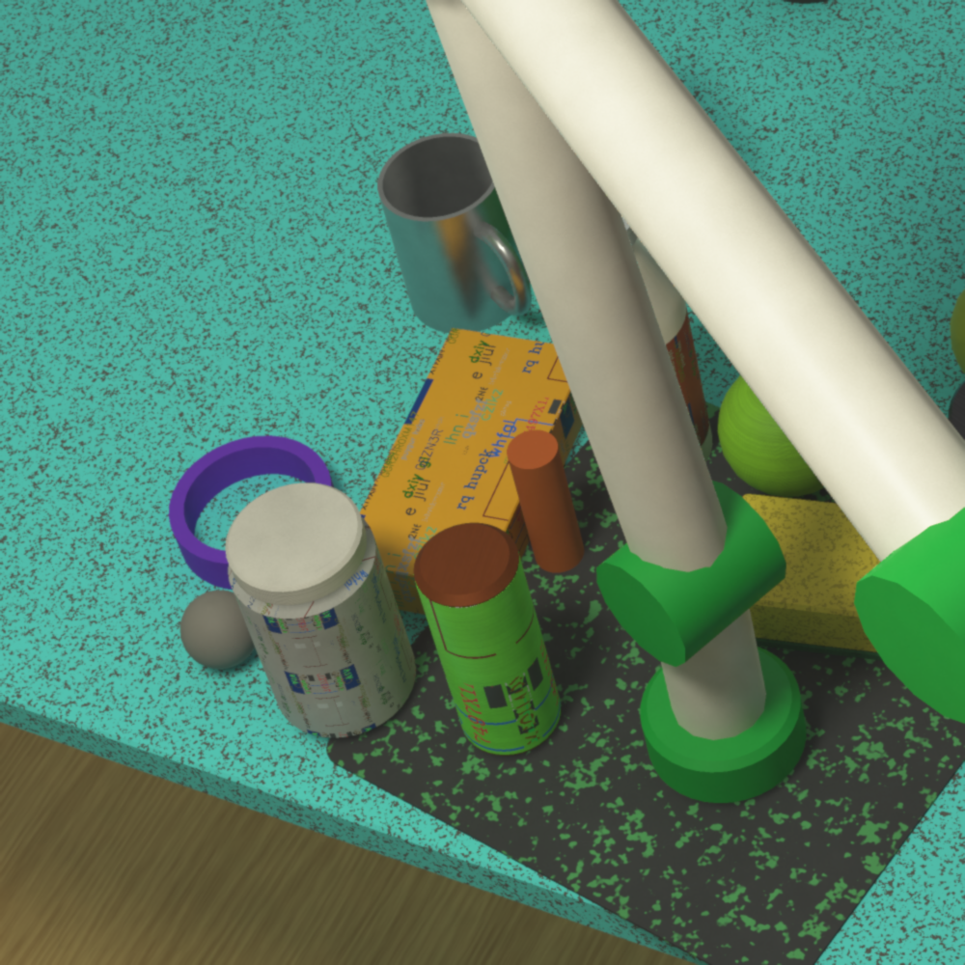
Input: would the can at 488,638 be more than 0.12 meters across
(yes/no)
Output: No.
Input: Would the jar at 319,610 make it through a 0.04 meters-wide passage? (yes/no)
Output: No.
Input: What would you say the width of the cylinder at 545,500 is, in metres?
Output: Approximately 0.03 meters.
Input: What size is the jar at 319,610 along its longest edge, in metres?
Output: Approximately 0.14 meters.
